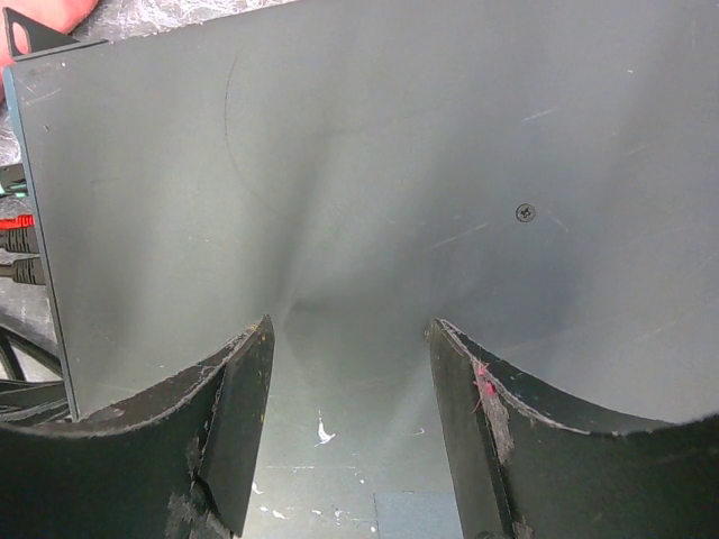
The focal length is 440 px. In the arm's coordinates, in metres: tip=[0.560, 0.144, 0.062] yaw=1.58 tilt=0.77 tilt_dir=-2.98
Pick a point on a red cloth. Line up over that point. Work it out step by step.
Red cloth: at (61, 16)
Going straight down, the gripper lands at: (354, 328)
Gap right in the picture ~ -0.140 m
Gap up in the picture ~ 0.131 m
Picture right, in the arm's axes = (cos(yaw), sin(yaw)) = (cos(1.58), sin(1.58)) = (-0.009, 1.000)
Picture up, in the arm's axes = (-sin(yaw), cos(yaw)) = (-1.000, -0.009)
Move = gap right * picture right + gap up * picture up = -0.140 * (-0.009, 1.000) + 0.131 * (-1.000, -0.009) = (-0.130, -0.141) m
Goal = tip + move = (0.560, 0.144) + (-0.130, -0.141) = (0.430, 0.003) m
Length of the move = sqrt((-0.130)**2 + (-0.141)**2) = 0.192 m
Lined up already (within 0.02 m)? 0.192 >= 0.02, so no
